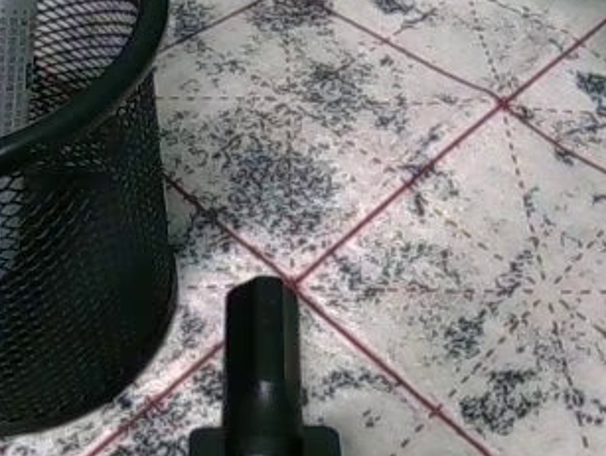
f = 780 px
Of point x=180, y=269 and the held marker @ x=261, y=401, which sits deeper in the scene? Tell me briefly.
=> Of point x=180, y=269 and the held marker @ x=261, y=401, the more remote from the camera is point x=180, y=269.
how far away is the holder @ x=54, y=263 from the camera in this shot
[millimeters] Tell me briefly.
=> The range from the camera to the holder @ x=54, y=263 is 144 millimeters.
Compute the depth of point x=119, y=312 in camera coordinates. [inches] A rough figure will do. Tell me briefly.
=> From the viewpoint of this photo, point x=119, y=312 is 7 inches away.
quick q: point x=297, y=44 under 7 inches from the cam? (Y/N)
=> N
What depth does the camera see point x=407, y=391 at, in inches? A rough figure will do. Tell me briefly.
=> Point x=407, y=391 appears at a camera distance of 8 inches.
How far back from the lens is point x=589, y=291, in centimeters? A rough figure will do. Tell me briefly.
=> From the lens, point x=589, y=291 is about 22 centimeters away.
